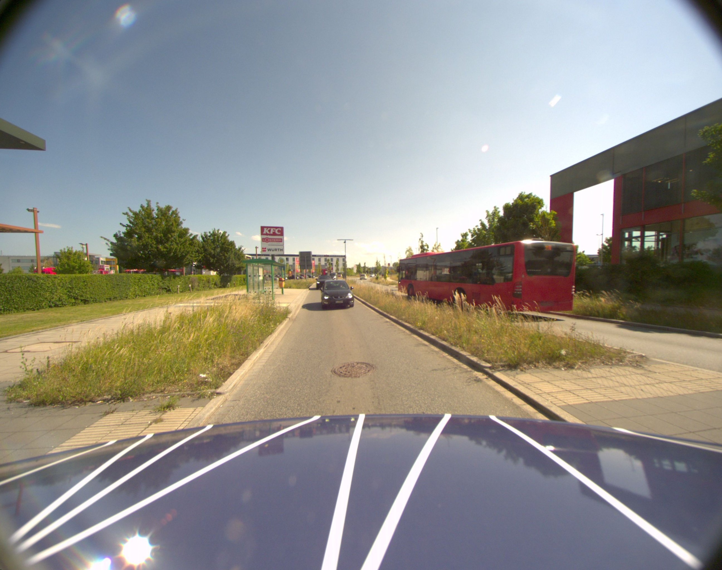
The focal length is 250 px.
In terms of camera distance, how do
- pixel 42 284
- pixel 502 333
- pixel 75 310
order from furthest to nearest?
1. pixel 75 310
2. pixel 42 284
3. pixel 502 333

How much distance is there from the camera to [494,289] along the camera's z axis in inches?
378

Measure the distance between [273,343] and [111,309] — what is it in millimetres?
9988

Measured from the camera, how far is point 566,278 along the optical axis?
8.08 m

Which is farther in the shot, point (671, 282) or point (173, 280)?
point (173, 280)

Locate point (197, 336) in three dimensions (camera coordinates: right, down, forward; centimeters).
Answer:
(-340, 99, 521)

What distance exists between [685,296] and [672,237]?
34.5ft

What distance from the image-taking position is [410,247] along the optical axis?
53914 mm

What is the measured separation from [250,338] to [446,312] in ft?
19.0

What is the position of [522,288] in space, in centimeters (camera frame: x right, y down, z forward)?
(530, 2, 836)

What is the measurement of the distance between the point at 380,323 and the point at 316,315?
11.9ft

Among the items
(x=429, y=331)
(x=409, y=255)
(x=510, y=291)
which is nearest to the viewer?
(x=429, y=331)

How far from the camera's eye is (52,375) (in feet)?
13.1

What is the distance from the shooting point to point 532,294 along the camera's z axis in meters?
8.05

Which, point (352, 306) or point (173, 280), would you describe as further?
point (173, 280)

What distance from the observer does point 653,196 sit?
19.2 metres

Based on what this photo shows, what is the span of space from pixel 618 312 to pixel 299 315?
1246 centimetres

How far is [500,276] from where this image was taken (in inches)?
374

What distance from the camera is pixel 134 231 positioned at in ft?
54.5

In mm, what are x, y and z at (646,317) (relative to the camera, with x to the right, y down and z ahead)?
(9482, 984, 8462)

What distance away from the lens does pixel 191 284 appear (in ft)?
69.7

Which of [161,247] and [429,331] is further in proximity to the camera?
[161,247]

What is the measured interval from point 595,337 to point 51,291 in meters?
19.3
